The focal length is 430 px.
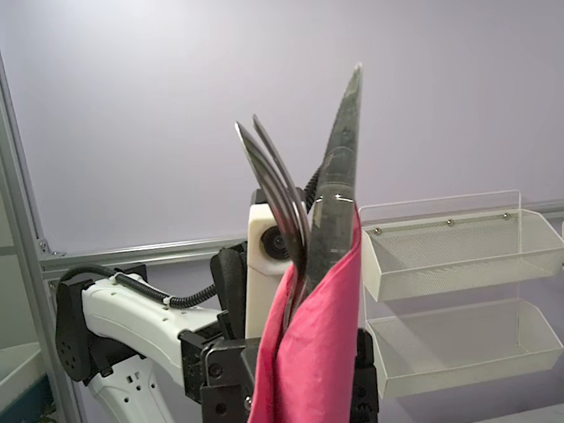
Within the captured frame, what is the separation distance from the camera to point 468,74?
2.489 feet

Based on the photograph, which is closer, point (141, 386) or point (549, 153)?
point (141, 386)

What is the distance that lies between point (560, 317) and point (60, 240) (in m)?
0.97

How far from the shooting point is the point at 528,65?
2.493 feet

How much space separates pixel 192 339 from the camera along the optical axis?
15.45 inches

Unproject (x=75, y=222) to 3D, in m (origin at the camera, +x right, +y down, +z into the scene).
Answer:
(-0.332, 0.023, 0.767)

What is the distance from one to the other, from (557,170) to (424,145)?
27.9cm

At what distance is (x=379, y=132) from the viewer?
76.5cm

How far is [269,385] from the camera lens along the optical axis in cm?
10.9

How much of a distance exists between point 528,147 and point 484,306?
29.7 cm

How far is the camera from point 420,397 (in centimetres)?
80.4

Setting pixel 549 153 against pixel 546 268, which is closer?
pixel 546 268

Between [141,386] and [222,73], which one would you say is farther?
[222,73]

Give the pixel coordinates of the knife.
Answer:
(337,160)

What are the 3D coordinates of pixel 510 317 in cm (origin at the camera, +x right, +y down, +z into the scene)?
(45.8, 19.8, 78.8)

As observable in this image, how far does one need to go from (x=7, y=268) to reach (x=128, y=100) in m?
0.48

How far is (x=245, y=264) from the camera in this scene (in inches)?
12.87

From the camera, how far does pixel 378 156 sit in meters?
0.77

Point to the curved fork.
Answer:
(275, 192)
